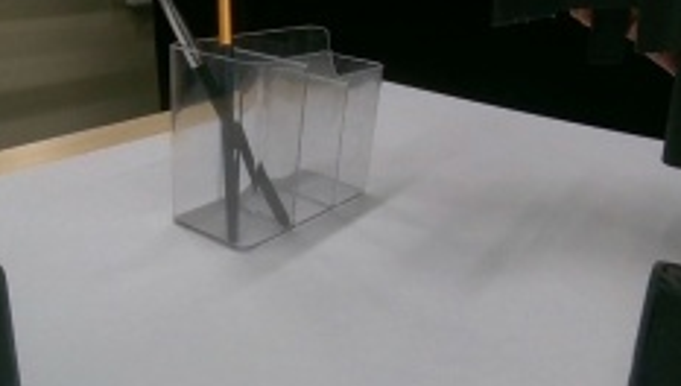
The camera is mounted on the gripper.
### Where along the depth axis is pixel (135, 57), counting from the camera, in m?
1.937 m.

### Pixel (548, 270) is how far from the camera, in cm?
35.9 cm.

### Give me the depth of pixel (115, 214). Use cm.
36.0 cm.

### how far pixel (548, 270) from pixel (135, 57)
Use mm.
1806 mm.

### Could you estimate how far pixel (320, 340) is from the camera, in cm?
27.0 cm.

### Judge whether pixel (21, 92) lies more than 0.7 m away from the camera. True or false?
True.

